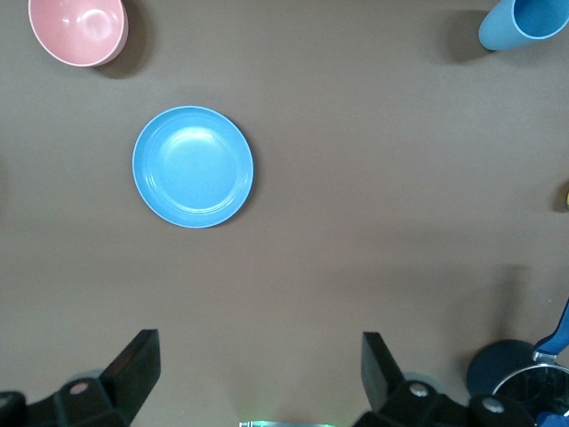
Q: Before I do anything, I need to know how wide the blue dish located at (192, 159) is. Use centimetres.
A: about 19.8 centimetres
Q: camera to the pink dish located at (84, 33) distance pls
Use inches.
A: about 20.9 inches
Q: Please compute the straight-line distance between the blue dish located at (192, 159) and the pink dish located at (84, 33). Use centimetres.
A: about 25.2 centimetres
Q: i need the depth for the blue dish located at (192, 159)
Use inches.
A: about 22.6 inches
